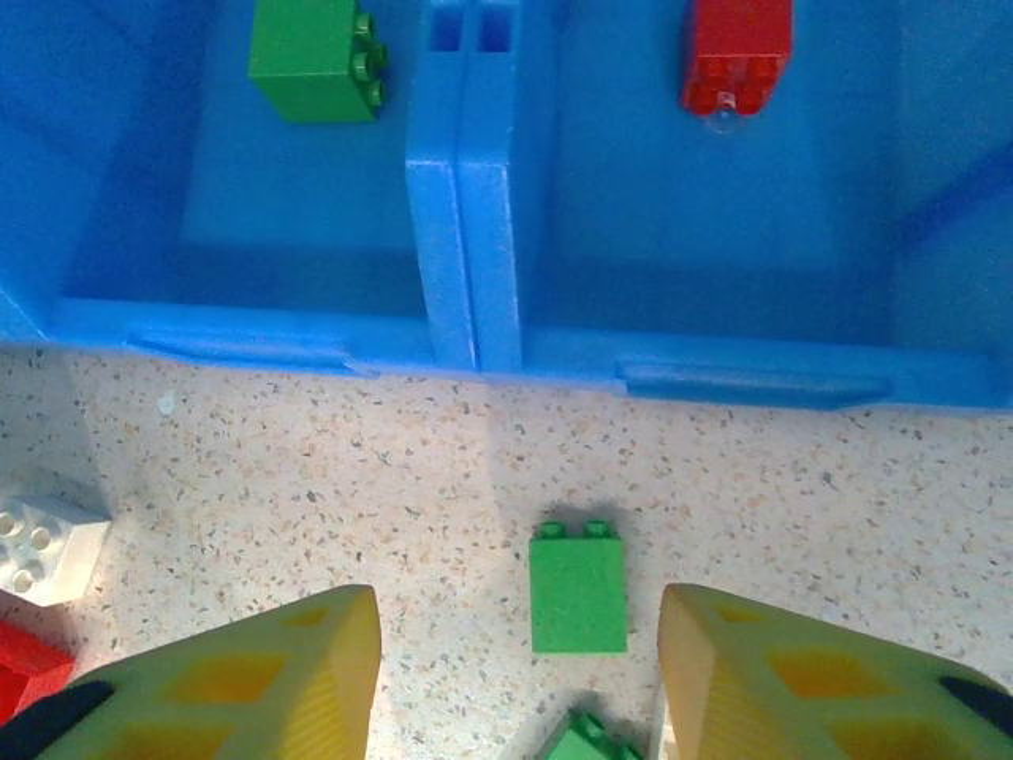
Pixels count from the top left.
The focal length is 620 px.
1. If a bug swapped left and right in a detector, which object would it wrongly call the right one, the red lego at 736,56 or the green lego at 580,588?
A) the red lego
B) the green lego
B
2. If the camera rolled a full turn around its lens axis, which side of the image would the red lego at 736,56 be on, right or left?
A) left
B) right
B
